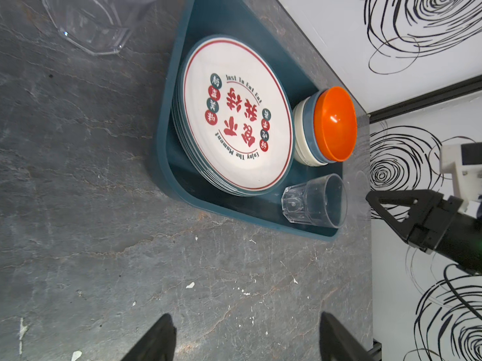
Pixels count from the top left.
[INFO] the top plate @ x=234, y=100 left or right of hand: Left.
[INFO] jaw tip to the orange bowl @ x=333, y=114 distance: 38.0 centimetres.
[INFO] the dark teal plastic bin @ x=210, y=17 depth estimate: 27.1 centimetres.
[INFO] the dark teal plastic bin @ x=210, y=17 side relative to gripper (left/right): Left.
[INFO] Wrist camera up/down from the gripper's centerline toward the top plate @ x=234, y=100: Up.
[INFO] fingers-to-dark teal plastic bin @ x=210, y=17 vertical offset, gripper frame: Up 15.5 centimetres.
